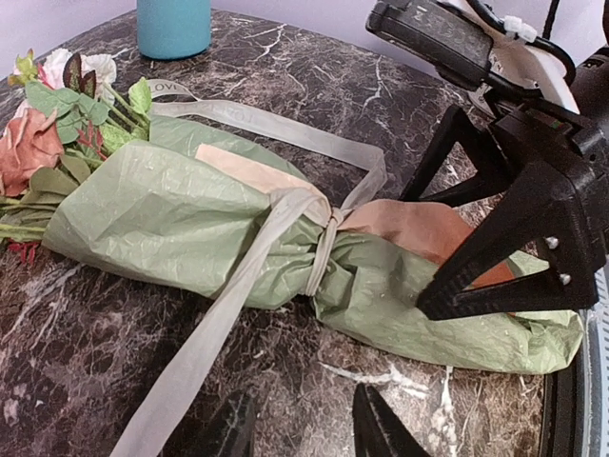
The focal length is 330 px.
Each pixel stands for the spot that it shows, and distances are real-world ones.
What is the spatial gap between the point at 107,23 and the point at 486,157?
0.604m

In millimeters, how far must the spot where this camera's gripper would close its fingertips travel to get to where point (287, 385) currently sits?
81

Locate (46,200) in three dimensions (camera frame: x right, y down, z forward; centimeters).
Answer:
(-14.1, -1.6, 14.6)

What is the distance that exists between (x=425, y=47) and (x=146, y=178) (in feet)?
0.420

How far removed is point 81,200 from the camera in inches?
5.14

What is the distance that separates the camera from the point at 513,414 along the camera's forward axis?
0.167 metres

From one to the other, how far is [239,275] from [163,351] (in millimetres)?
73

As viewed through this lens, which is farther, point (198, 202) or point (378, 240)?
point (378, 240)

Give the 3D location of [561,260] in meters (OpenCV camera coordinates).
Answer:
(0.095, 0.011, 0.089)

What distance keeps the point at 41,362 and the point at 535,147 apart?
0.865ft

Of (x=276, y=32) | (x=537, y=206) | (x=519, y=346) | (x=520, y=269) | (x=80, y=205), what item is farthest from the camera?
(x=276, y=32)

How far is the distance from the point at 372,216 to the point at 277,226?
0.058 metres

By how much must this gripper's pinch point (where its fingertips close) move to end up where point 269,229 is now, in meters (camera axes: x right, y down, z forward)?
(-0.014, -0.054, 0.054)

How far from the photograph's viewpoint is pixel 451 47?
98mm

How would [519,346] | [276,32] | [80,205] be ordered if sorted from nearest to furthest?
[80,205] < [519,346] < [276,32]

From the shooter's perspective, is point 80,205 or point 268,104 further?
point 268,104

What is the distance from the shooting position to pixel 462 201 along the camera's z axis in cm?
19.7

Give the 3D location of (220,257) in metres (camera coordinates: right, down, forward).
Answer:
(-0.036, 0.013, 0.152)

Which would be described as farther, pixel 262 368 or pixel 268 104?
pixel 268 104

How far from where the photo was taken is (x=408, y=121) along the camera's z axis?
1.157 ft

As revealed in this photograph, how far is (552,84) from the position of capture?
92mm

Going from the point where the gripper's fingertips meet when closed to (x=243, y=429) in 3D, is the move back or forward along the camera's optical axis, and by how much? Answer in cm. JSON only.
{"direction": "back", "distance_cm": 2.2}

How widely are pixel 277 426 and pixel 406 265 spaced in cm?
10.9

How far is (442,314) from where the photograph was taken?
12.9 centimetres

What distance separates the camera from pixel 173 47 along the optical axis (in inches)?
13.06

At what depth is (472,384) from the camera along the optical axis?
0.180m

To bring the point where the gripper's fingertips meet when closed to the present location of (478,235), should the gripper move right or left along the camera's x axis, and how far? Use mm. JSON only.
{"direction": "right", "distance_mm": 64}
